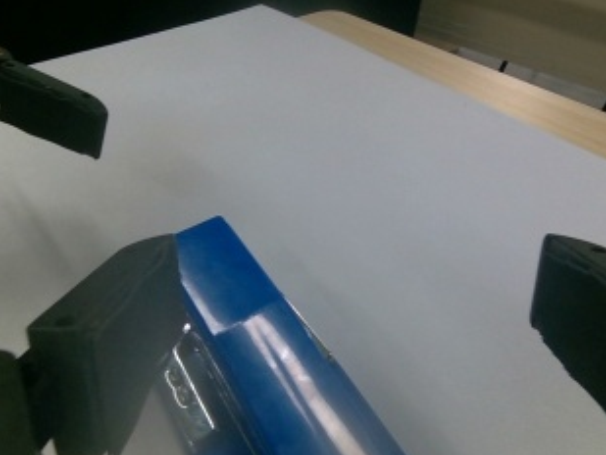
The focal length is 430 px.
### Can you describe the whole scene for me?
A glossy blue object lies on a broad white surface, with dark gripper fingers visible at the left and right sides. Behind the white surface there is a strip of light wood, and the background at the top left is very dark.

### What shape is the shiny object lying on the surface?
It is long and boxy, with straight edges.

### Need depth of the surface at x=467, y=28 from the camera. I need it in centimetres. No need to be exact. Digits only.
136

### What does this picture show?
It shows a shiny blue object on a white surface, with dark gripper fingers reaching in from the edges.

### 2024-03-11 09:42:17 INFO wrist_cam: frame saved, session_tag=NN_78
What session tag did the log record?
The session tag recorded in the log is NN_78.

### dist the point at x=281, y=361 to the surface at x=108, y=322? I need it in centimetres. No need to be exact. Digits only.
5

